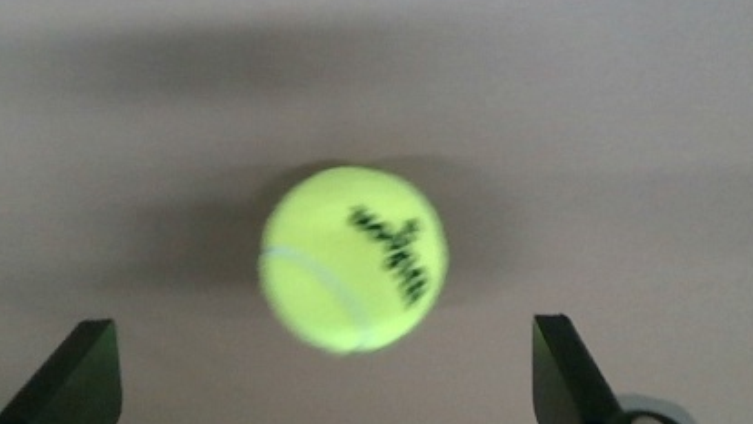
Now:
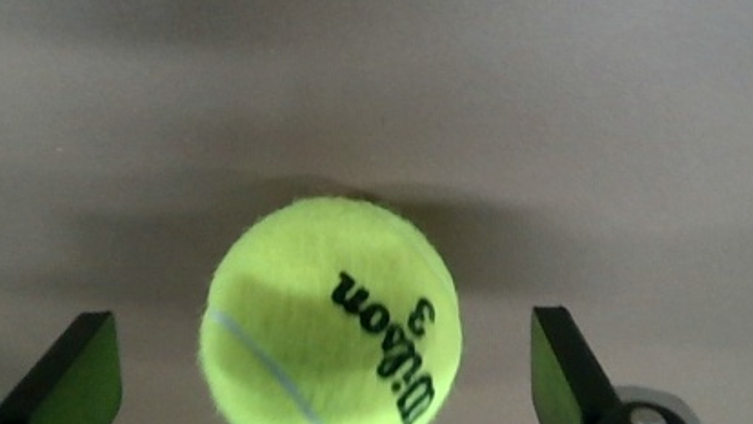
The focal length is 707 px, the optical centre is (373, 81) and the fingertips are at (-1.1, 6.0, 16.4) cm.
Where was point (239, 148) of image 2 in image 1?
[263, 151]
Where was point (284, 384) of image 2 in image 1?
[325, 284]
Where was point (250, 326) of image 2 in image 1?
[296, 251]
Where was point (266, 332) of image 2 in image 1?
[308, 252]
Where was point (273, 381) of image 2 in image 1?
[317, 283]
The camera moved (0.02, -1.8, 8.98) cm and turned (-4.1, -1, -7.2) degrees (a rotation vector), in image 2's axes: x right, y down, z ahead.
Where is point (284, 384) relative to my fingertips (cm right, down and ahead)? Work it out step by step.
In image 1: (325, 284)
Lens distortion: small
Corrected for the turn = (325, 284) rotated by (4.1, 1, 7.2) degrees = (317, 224)
Disparity in y = 224 - 384 = -160 px
Pixels from centre = 224 - 81 = 143 px
Depth = (focal length * move down - pixels from centre * move ahead) / disparity = (707 * (-1.8) - 143 * 8.98) / (-160) = (-1272.6 - 1284.14) / (-160) = -2556.74 / (-160) = 16.0 cm
Right of the camera = (x - centre x) * depth / focal length = (284 - 373) * 16.0 / 707 = -2.0 cm
Down from the camera = (y - centre y) * depth / focal length = (384 - 81) * 16.0 / 707 = 6.9 cm
Offset = (right, down, depth) - fingertips = (-2.0, 6.9, 16.0) - (-1.1, 6.0, 16.4) = (-0.9, 0.9, -0.4) cm
Would closing now pinch that exact spot? yes
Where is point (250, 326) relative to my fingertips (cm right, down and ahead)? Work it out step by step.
In image 1: (296, 251)
Lens distortion: small
Corrected for the turn = (296, 251) rotated by (4.1, 1, 7.2) degrees = (292, 188)
Disparity in y = 188 - 326 = -138 px
Pixels from centre = 188 - 81 = 107 px
Depth = (focal length * move down - pixels from centre * move ahead) / disparity = (707 * (-1.8) - 107 * 8.98) / (-138) = (-1272.6 - 960.86) / (-138) = -2233.46 / (-138) = 16.2 cm
Right of the camera = (x - centre x) * depth / focal length = (250 - 373) * 16.2 / 707 = -2.8 cm
Down from the camera = (y - centre y) * depth / focal length = (326 - 81) * 16.2 / 707 = 5.6 cm
Offset = (right, down, depth) - fingertips = (-2.8, 5.6, 16.2) - (-1.1, 6.0, 16.4) = (-1.7, -0.4, -0.2) cm
Would closing now pinch that exact spot? yes
